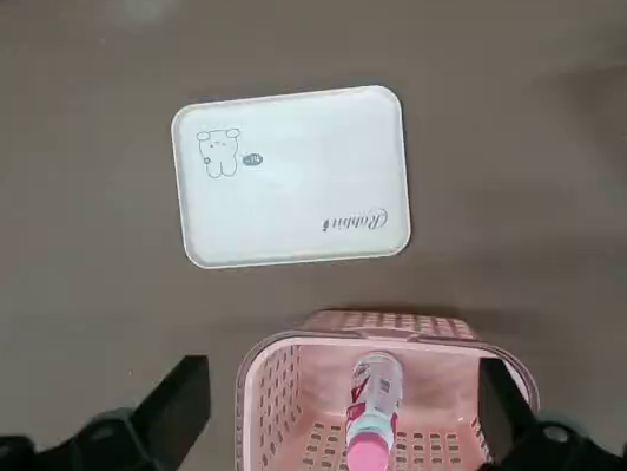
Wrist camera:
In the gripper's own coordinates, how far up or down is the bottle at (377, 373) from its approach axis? Down by 18.4 cm
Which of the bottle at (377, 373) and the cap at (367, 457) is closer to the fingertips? The cap
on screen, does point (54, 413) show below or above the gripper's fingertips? Below
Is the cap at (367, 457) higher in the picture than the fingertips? No
